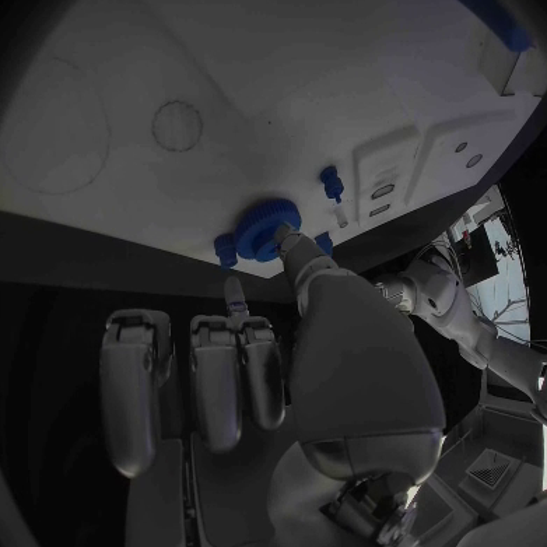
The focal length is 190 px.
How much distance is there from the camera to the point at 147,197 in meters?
0.099

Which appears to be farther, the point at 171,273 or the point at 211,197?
the point at 171,273

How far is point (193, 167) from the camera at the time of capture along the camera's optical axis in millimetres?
96

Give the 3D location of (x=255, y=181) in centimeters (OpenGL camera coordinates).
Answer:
(-1.3, 5.0, -12.3)

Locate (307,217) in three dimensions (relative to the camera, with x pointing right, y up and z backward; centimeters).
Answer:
(3.4, 4.7, -19.1)

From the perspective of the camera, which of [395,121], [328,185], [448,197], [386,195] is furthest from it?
[448,197]

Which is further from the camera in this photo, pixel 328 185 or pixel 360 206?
pixel 360 206

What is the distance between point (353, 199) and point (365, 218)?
0.048m

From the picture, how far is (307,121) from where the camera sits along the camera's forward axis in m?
0.091

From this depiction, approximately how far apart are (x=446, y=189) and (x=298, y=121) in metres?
0.248

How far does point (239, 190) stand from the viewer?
0.127 metres

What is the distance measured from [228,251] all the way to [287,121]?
10.5 centimetres

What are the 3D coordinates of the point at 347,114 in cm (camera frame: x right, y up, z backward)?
(4.1, 7.5, -9.0)

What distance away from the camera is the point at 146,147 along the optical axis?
7.3cm

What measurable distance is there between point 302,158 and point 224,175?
0.051 meters

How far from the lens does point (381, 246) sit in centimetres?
38.2

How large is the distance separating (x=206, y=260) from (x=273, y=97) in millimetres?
158

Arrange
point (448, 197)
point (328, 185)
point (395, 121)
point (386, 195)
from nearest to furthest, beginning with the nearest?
point (395, 121) → point (328, 185) → point (386, 195) → point (448, 197)

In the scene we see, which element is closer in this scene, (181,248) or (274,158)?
(274,158)

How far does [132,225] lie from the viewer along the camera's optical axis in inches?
4.38

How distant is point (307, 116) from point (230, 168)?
0.050 m

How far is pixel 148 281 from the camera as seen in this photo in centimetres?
18.7

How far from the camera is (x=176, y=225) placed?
0.438ft
